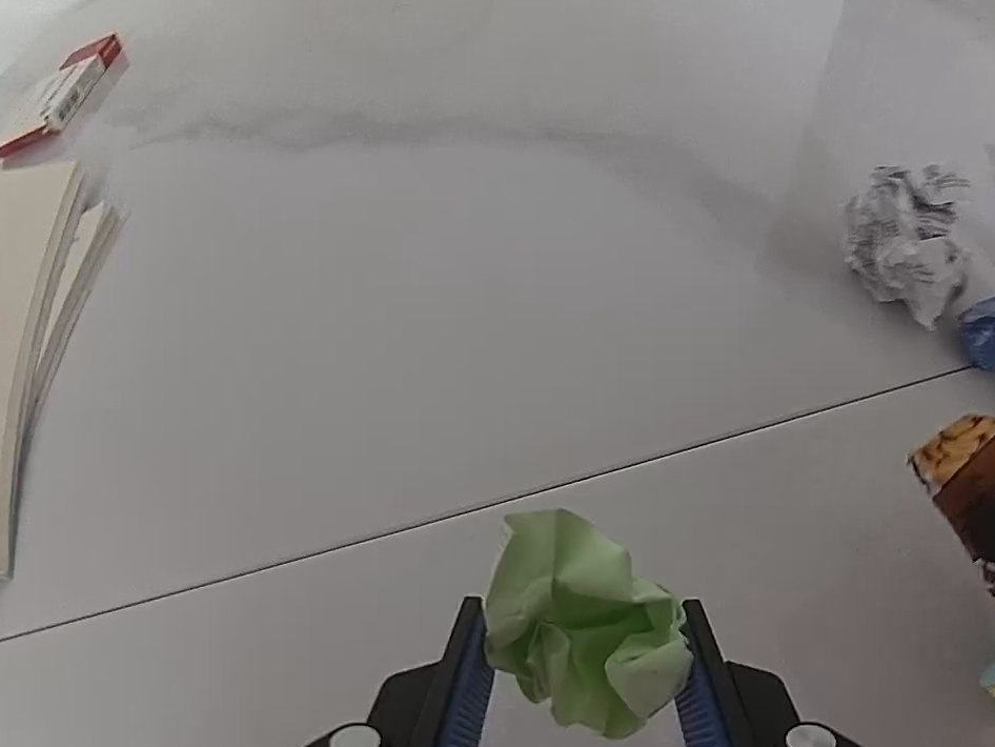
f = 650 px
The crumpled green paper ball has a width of 3.8 centimetres.
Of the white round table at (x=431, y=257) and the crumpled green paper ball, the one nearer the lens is the crumpled green paper ball.
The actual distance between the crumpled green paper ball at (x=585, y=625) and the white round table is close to 20.4 centimetres.
